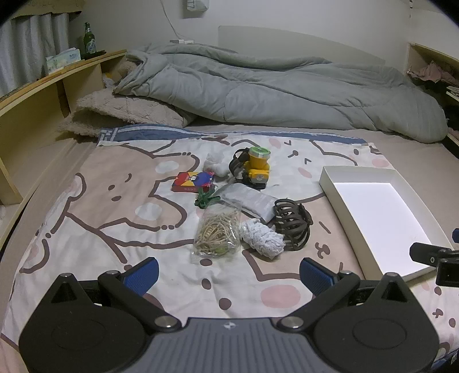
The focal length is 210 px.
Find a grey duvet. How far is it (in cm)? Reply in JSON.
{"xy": [214, 83], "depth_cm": 72.3}
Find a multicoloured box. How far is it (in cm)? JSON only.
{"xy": [187, 182], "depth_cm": 49.3}
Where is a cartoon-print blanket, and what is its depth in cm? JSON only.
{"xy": [120, 214], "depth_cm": 41.4}
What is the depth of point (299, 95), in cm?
74.7
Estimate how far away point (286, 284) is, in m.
0.32
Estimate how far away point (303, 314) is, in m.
0.06
